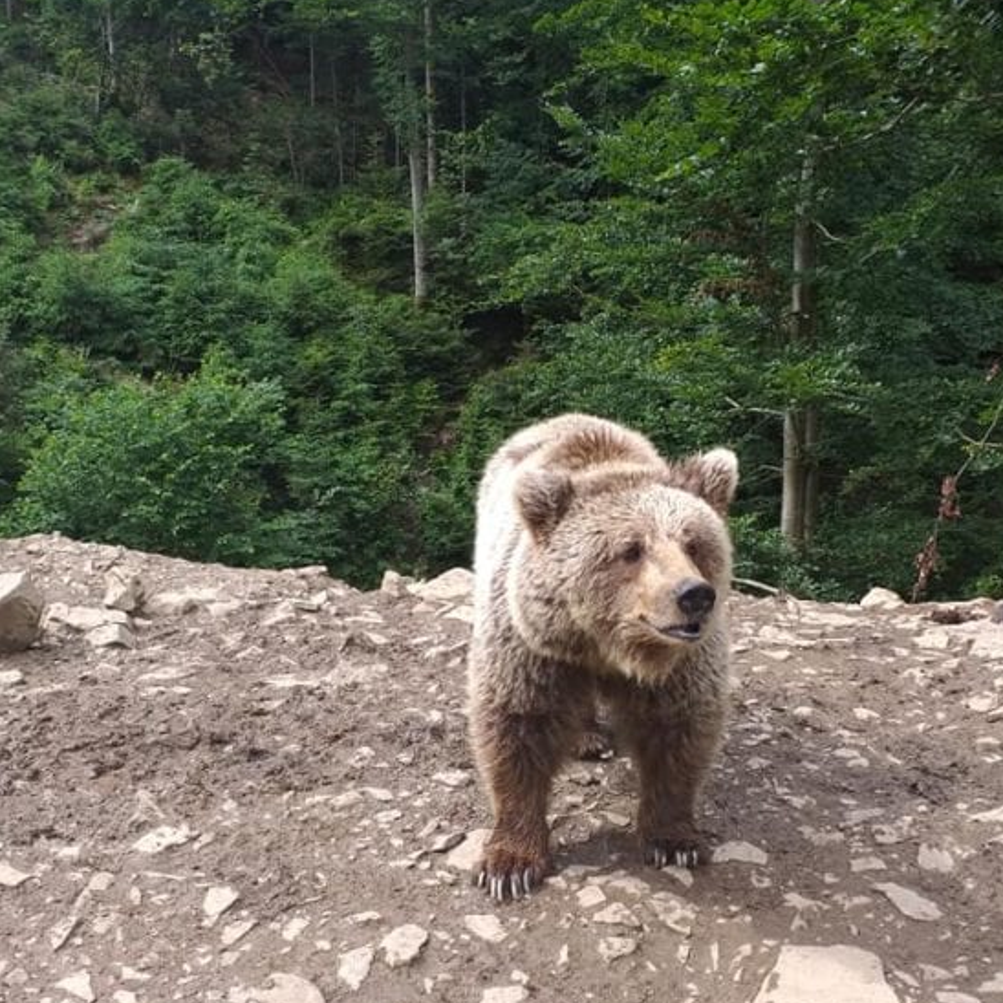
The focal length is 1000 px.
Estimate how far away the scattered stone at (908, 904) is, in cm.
309.0
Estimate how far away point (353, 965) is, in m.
2.818
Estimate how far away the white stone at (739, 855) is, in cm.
332.0
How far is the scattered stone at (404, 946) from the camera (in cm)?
290.2
